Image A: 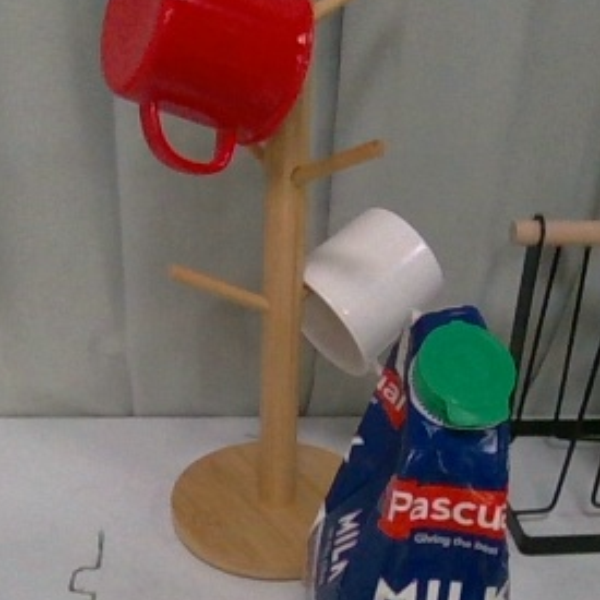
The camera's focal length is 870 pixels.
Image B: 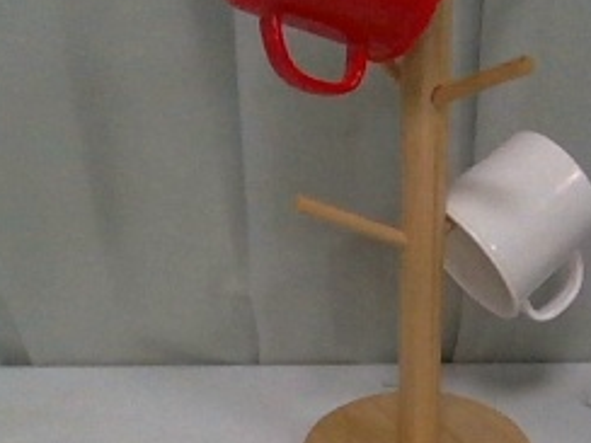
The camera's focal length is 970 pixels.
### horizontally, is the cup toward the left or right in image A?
Left

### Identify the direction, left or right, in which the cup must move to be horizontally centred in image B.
Left

